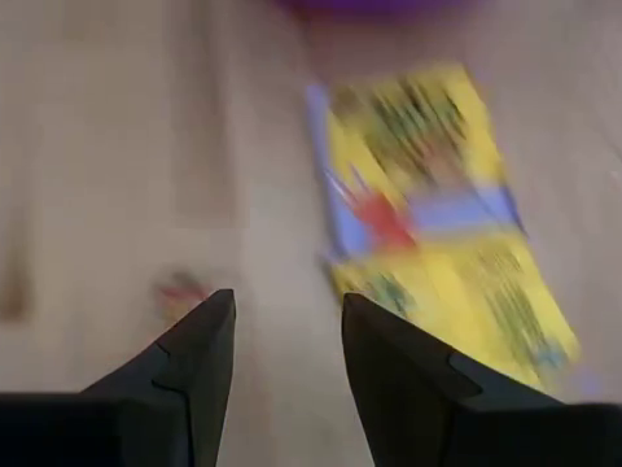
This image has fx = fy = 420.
Laterally, the small sweet at (179, 292) lies away from the gripper tips by 4.0 cm left.
The estimated depth of the small sweet at (179, 292) from the camera is 17.0 cm.
